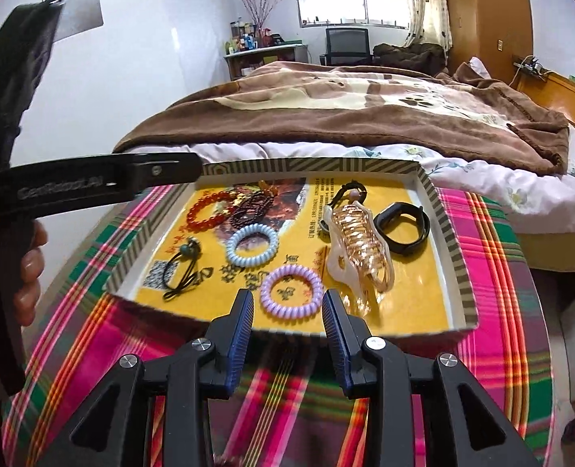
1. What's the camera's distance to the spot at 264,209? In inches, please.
Roughly 11.4 in.
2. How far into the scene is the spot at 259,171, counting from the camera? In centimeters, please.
Roughly 33.6 cm.
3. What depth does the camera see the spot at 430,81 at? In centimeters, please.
Roughly 121.4 cm.
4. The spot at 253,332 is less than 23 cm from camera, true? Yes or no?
Yes.
